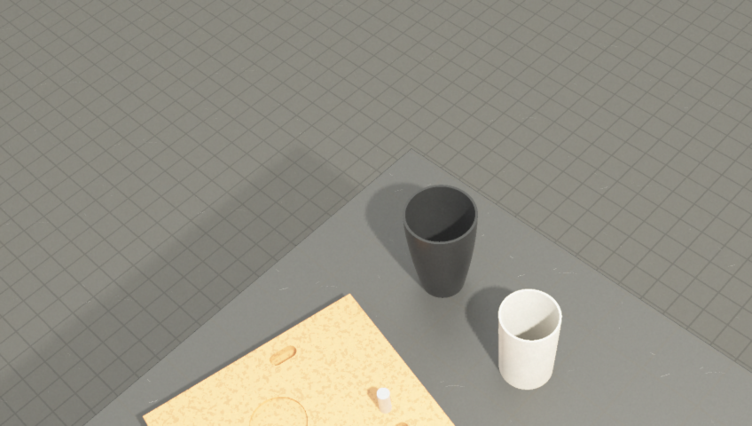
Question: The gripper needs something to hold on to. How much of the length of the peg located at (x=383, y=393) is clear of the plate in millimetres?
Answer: 25

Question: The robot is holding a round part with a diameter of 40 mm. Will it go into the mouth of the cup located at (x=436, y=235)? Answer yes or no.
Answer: yes

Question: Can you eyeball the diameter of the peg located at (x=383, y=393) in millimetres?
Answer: 10

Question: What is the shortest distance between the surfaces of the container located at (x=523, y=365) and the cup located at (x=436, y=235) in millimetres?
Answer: 58

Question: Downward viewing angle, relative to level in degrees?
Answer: 52

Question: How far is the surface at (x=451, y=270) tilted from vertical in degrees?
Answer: 7

